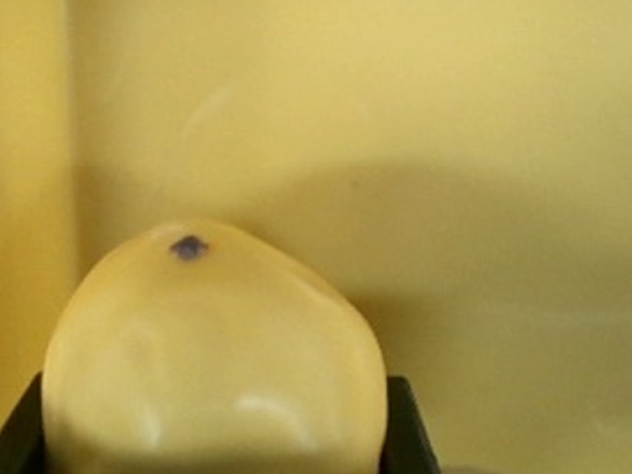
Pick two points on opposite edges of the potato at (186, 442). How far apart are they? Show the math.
True size: about 4.7 cm
Endpoints: (45, 442), (385, 442)
Size in the image = 385 - 45 = 340 px
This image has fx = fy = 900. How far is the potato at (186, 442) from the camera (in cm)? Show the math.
Depth = focal length * true size / size in the image = 900 * 4.7 / 340 = 12.4 cm
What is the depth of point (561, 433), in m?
0.186
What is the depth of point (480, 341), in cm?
18.1
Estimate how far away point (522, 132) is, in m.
0.166
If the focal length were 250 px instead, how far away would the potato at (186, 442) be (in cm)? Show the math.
Depth = focal length * true size / size in the image = 250 * 4.7 / 340 = 3.5 cm
